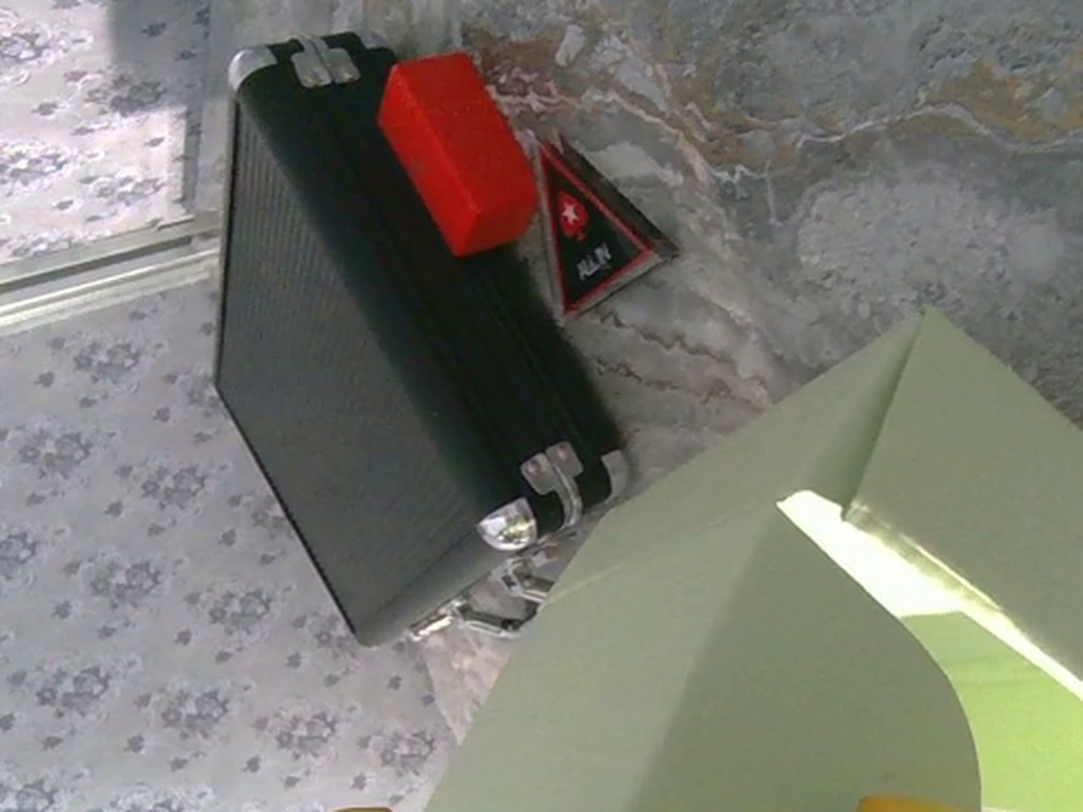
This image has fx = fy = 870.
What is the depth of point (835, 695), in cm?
12.2
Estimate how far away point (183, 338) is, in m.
0.74
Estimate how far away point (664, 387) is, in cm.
30.1
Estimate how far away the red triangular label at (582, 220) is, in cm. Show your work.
Actual span ≈ 5.3 cm
Edge pixels: (539, 150), (621, 284)
Apparent span = sqrt((621 - 539)^2 + (284 - 150)^2) = 157 px
Distance = focal length * actual span / apparent span = 870 * 5.3 / 157 = 29.4 cm
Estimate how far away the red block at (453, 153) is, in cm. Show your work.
Actual span ≈ 4.0 cm
Edge pixels: (410, 178), (507, 124)
Apparent span = sqrt((507 - 410)^2 + (178 - 124)^2) = 111 px
Distance = focal length * actual span / apparent span = 870 * 4.0 / 111 = 31.4 cm
